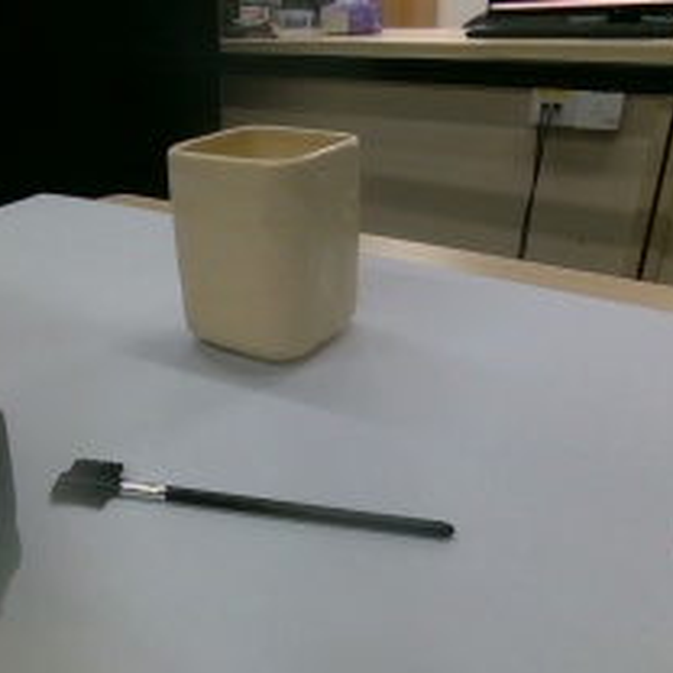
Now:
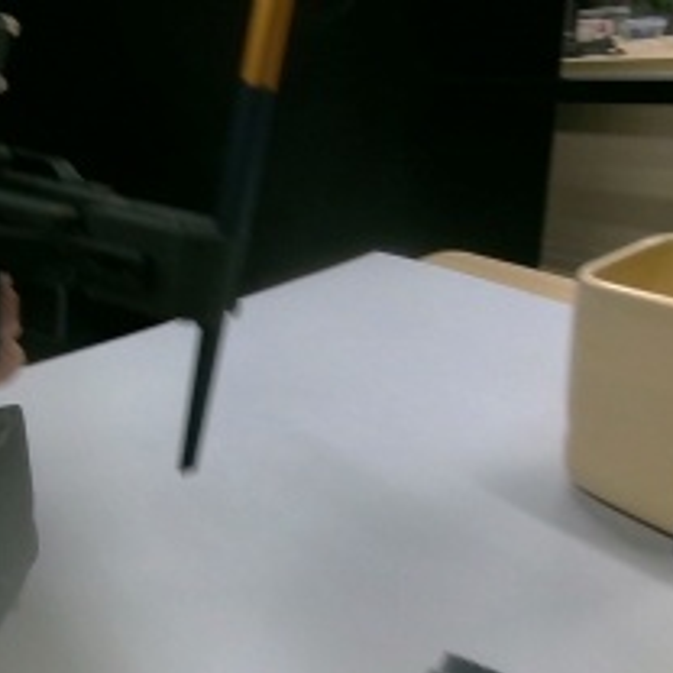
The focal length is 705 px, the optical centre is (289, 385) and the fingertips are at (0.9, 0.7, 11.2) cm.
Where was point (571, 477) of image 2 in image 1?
[194, 334]
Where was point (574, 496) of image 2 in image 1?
[197, 348]
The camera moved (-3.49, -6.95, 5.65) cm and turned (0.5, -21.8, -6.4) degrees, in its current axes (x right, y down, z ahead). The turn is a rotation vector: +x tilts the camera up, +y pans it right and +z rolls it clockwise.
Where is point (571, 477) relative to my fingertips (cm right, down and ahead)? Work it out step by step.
Same point in image 1: (194, 334)
Lens distortion: small
With the camera's turn undone = (194, 334) rotated by (-0.5, 21.8, 6.4) degrees = (472, 344)
Parallax in y = 344 - 477 = -133 px
Pixels from centre = 344 - 385 = -41 px
Depth = (focal length * move down - pixels from centre * move ahead) / parallax = (705 * (-6.95) - (-41) * 5.65) / (-133) = (-4899.75 - (-231.65)) / (-133) = -4668.1 / (-133) = 35.1 cm
Right of the camera = (x - centre x) * depth / focal length = (571 - 289) * 35.1 / 705 = 14.0 cm
Down from the camera = (y - centre y) * depth / focal length = (477 - 385) * 35.1 / 705 = 4.6 cm
From the fingertips = (right, down, depth) - fingertips = (14.0, 4.6, 35.1) - (0.9, 0.7, 11.2) = (13.1, 3.9, 23.9) cm
Would the fingertips close on that exact spot? no
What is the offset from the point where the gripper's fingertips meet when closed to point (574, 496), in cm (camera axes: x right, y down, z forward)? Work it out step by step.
Same point in image 1: (197, 348)
Lens distortion: small
With the camera's turn undone = (197, 348) rotated by (-0.5, 21.8, 6.4) degrees = (474, 359)
Parallax in y = 359 - 496 = -137 px
Pixels from centre = 359 - 385 = -26 px
Depth = (focal length * move down - pixels from centre * move ahead) / parallax = (705 * (-6.95) - (-26) * 5.65) / (-137) = (-4899.75 - (-146.9)) / (-137) = -4752.85 / (-137) = 34.7 cm
Right of the camera = (x - centre x) * depth / focal length = (574 - 289) * 34.7 / 705 = 14.0 cm
Down from the camera = (y - centre y) * depth / focal length = (496 - 385) * 34.7 / 705 = 5.5 cm
From the fingertips = (right, down, depth) - fingertips = (14.0, 5.5, 34.7) - (0.9, 0.7, 11.2) = (13.1, 4.8, 23.5) cm
Would the fingertips close on that exact spot? no
